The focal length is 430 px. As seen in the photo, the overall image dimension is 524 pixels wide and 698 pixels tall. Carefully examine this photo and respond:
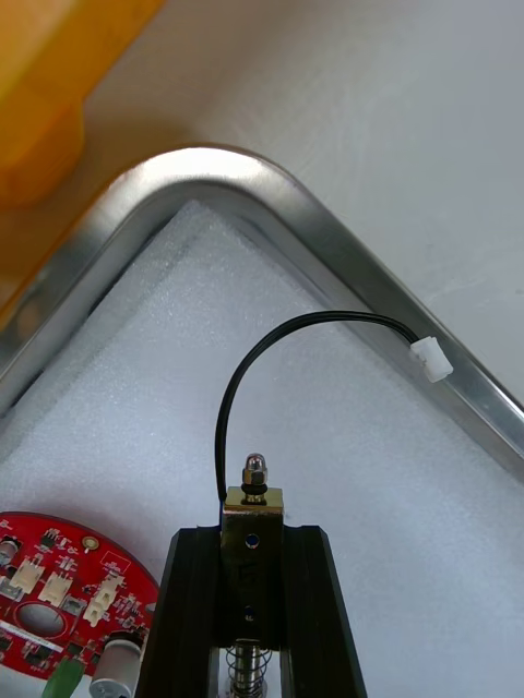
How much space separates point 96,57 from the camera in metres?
0.122

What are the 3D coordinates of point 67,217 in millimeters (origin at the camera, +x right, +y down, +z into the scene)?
(-63, -41, 145)

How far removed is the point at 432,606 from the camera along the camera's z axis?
0.600 ft

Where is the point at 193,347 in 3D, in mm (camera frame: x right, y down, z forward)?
(-21, 3, 154)

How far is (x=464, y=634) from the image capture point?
0.612 feet

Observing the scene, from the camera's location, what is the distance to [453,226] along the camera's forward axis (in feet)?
0.498

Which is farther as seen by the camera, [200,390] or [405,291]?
[200,390]

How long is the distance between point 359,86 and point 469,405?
0.361 ft

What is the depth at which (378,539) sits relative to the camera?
0.175 m

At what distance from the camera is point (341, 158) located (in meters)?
0.145

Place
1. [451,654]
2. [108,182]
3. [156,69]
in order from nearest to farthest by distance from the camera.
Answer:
[108,182], [156,69], [451,654]

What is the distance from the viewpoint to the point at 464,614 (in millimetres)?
184

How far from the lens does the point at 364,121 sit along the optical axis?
143 millimetres

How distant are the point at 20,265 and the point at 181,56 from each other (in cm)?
8.8

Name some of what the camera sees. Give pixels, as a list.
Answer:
- black cable [272,338]

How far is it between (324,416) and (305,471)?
2.4 centimetres

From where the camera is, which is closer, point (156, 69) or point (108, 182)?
point (108, 182)

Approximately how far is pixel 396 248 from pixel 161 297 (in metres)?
0.085
